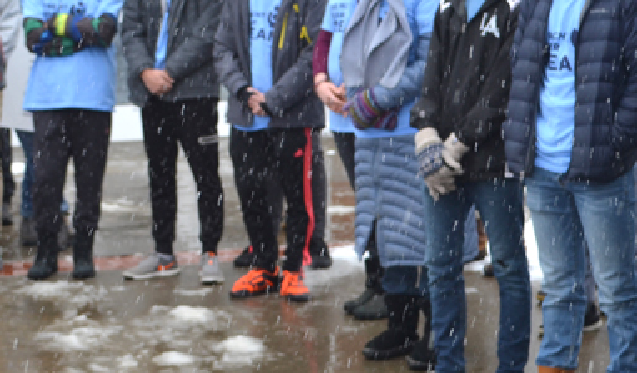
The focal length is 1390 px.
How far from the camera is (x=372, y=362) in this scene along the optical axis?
6.16 meters

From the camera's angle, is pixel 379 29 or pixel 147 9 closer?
pixel 379 29

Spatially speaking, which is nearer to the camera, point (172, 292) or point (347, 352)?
point (347, 352)

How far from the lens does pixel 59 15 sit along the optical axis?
7591mm

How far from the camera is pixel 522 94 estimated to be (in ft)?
16.3

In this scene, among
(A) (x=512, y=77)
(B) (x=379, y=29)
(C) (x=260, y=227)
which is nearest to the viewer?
(A) (x=512, y=77)

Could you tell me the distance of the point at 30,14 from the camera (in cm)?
766

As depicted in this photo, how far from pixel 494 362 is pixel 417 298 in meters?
0.43

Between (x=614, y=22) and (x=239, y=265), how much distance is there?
3710 millimetres

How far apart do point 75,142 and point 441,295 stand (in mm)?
2830

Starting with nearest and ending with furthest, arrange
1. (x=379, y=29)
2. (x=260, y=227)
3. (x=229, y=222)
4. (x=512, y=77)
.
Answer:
(x=512, y=77) < (x=379, y=29) < (x=260, y=227) < (x=229, y=222)

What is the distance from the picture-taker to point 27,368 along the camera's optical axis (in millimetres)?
6075

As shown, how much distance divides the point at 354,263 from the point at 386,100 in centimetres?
217

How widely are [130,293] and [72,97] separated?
3.72 ft

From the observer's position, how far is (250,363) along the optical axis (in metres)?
6.13

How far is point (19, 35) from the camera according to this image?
28.5 feet

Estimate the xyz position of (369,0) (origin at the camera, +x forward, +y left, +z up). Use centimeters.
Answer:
(623, -23, 83)

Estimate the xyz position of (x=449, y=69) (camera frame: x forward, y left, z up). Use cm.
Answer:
(545, -51, 46)

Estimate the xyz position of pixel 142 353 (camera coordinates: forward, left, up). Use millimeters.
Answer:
(6286, 797, -760)

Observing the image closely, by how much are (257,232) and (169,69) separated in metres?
1.00

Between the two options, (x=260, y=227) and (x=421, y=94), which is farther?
(x=260, y=227)

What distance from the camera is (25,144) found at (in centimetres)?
916

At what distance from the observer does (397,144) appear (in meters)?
6.12
